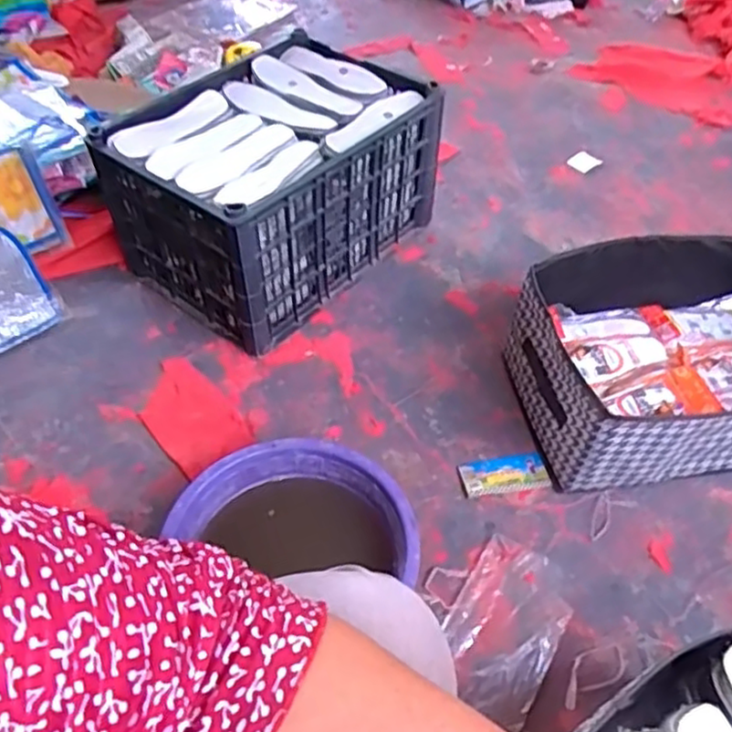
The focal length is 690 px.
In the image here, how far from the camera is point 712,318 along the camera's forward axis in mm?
1111

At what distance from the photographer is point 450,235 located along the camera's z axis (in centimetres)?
135.2

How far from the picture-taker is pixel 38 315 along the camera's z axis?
3.984ft

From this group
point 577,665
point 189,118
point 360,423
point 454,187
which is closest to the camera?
point 577,665

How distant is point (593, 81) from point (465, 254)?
2.385 ft

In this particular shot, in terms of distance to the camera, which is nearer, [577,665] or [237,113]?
[577,665]

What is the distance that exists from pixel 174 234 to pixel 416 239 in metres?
0.470

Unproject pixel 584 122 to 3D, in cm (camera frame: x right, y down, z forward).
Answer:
(50.7, -56.4, 159.3)

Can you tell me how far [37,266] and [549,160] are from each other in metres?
1.066

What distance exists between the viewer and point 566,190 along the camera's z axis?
1423 millimetres

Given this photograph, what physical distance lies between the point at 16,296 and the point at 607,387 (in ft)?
3.413

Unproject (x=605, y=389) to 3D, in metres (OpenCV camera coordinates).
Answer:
(0.349, 0.034, 1.000)

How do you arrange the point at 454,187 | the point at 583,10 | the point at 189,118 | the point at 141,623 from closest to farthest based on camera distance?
1. the point at 141,623
2. the point at 189,118
3. the point at 454,187
4. the point at 583,10

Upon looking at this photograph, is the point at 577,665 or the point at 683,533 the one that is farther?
the point at 683,533

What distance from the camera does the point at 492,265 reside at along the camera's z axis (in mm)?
1284

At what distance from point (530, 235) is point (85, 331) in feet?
2.773

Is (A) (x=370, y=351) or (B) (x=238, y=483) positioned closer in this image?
(B) (x=238, y=483)

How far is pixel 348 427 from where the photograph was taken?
1.036 metres

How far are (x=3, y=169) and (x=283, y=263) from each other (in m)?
0.665

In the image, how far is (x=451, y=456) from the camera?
100.3cm

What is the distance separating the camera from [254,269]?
3.319 feet

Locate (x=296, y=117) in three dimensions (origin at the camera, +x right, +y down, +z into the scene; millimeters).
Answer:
(-117, -417, 1153)

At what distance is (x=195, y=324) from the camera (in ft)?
3.995
